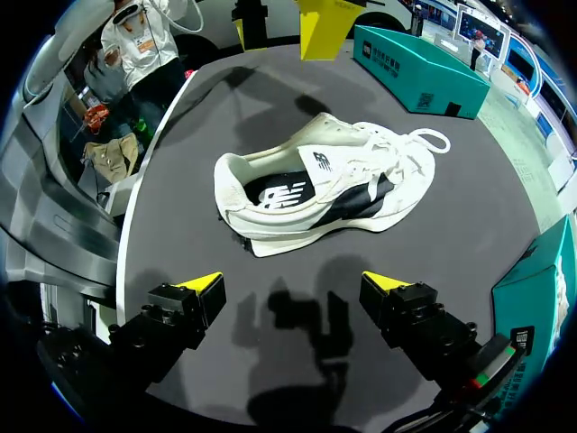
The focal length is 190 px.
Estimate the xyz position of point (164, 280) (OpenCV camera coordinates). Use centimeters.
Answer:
(-19.1, 10.8, 22.4)

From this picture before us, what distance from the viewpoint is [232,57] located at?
637 millimetres

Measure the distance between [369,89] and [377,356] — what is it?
1.753 ft

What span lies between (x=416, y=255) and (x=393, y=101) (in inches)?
14.27

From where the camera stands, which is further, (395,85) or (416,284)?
(395,85)

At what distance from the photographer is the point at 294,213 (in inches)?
6.55

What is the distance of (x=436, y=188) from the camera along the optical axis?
248 millimetres

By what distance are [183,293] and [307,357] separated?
180 millimetres

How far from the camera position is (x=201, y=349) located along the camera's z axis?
0.176 meters

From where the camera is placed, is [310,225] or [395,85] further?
[395,85]

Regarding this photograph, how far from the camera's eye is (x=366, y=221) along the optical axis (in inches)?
8.61

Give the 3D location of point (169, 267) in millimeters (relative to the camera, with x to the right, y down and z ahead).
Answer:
(-183, 89, 233)

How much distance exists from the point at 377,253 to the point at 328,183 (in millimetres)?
121

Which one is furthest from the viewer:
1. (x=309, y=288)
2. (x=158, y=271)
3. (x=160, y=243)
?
(x=160, y=243)

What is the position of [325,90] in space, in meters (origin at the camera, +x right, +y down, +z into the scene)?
(0.077, -0.279, 0.392)

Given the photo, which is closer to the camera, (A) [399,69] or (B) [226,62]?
(A) [399,69]

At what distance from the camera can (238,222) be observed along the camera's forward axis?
167 millimetres

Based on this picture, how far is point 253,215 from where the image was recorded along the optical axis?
16.2 cm

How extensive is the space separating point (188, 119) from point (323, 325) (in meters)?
0.519

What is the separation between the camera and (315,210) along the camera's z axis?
0.166 metres

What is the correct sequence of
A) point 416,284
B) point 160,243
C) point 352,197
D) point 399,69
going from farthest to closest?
point 399,69, point 160,243, point 352,197, point 416,284

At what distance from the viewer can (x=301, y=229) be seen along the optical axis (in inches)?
7.19

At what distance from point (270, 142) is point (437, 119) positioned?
15.91 inches
